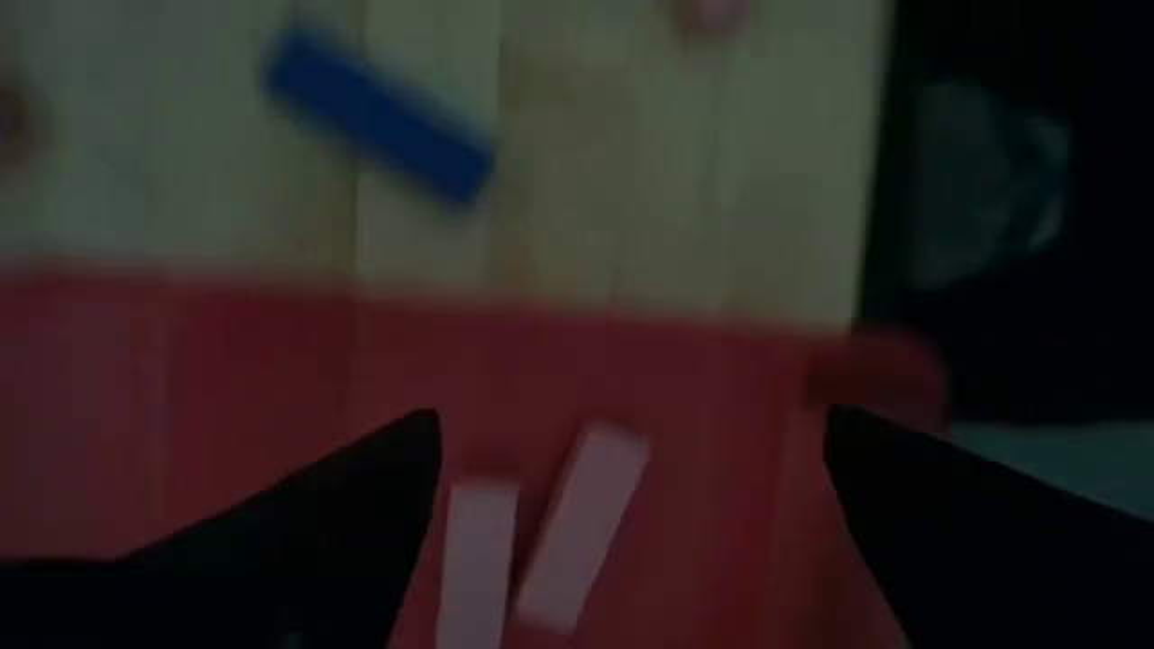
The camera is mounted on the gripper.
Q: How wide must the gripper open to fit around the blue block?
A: Approximately 0.028 m.
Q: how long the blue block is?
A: Approximately 0.079 m.
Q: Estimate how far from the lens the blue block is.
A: Approximately 0.198 m.
